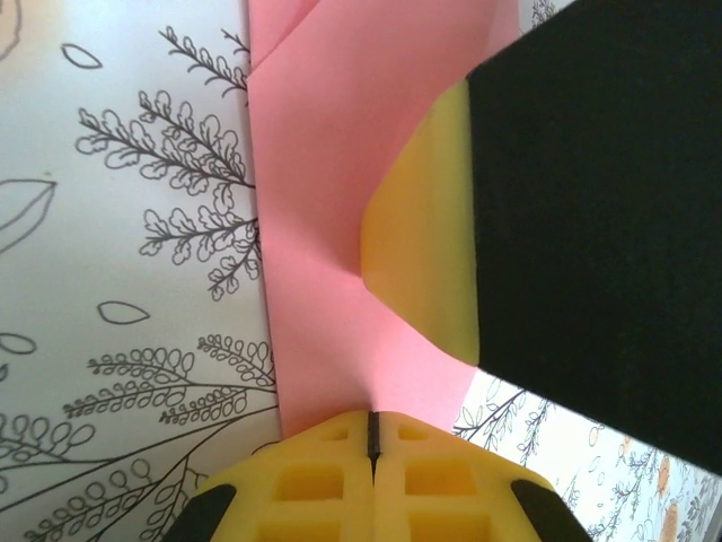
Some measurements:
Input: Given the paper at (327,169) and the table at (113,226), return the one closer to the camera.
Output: table
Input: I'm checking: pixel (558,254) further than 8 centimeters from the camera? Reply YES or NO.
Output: NO
